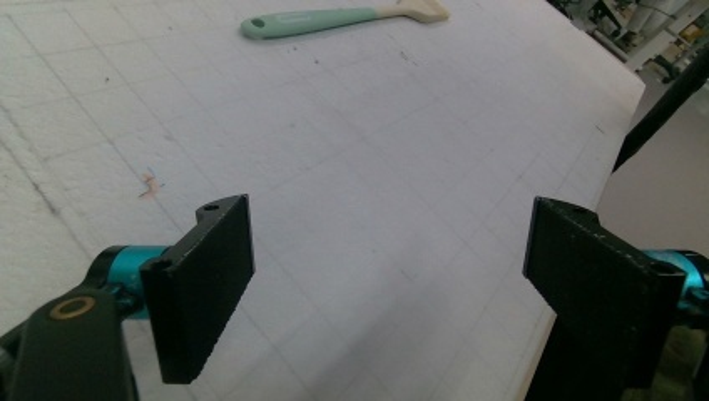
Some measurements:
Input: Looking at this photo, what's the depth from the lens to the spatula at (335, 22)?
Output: About 9.1 inches.
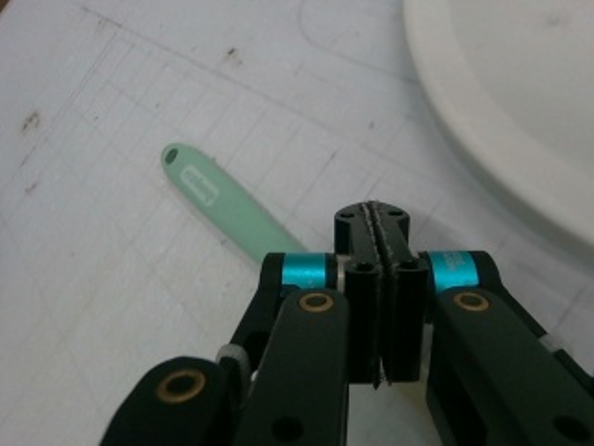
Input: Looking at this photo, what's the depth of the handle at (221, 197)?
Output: About 5.4 inches.
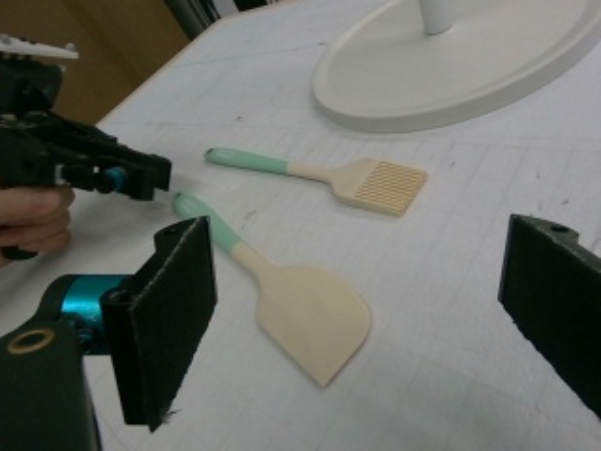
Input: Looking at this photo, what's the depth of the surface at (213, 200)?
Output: About 11.8 inches.
